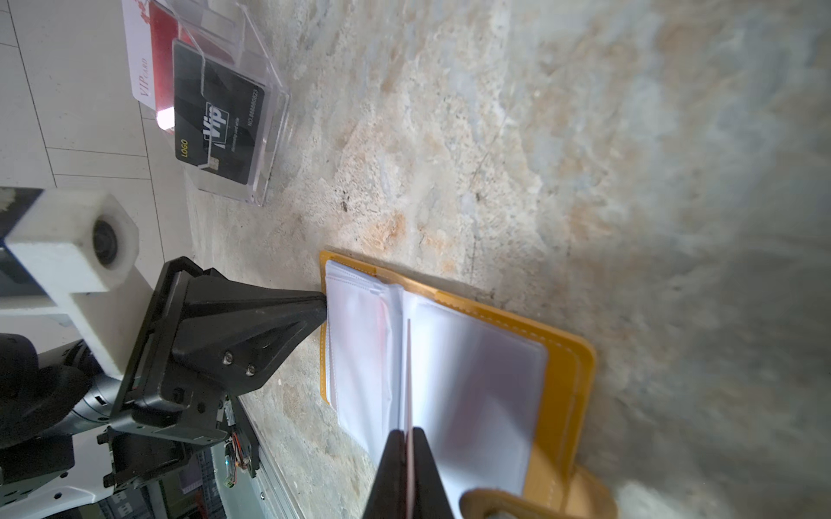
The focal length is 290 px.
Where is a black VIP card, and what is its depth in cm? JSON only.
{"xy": [217, 114], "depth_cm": 21.4}
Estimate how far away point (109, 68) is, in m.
0.476
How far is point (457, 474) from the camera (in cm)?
12.4
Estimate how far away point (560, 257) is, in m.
0.089
